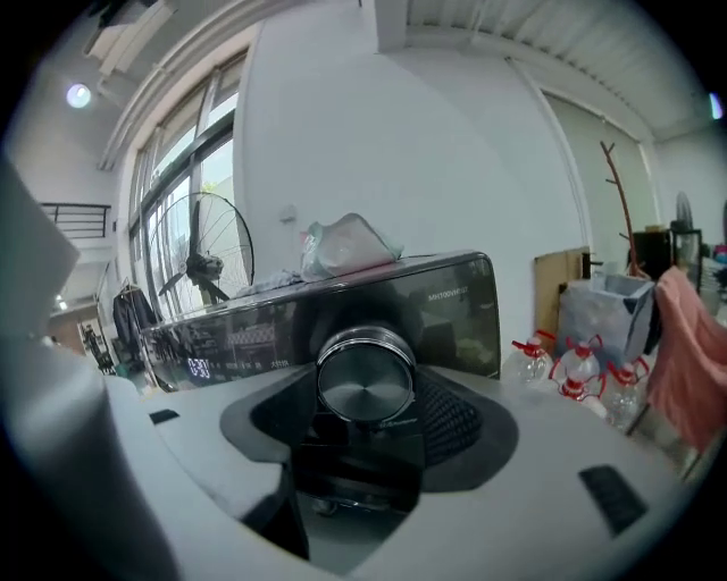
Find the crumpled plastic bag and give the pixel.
(347, 244)
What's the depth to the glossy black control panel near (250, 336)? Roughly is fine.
12 cm
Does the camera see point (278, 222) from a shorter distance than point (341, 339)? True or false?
false
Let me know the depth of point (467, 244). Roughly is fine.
89 cm
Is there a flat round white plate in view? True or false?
false
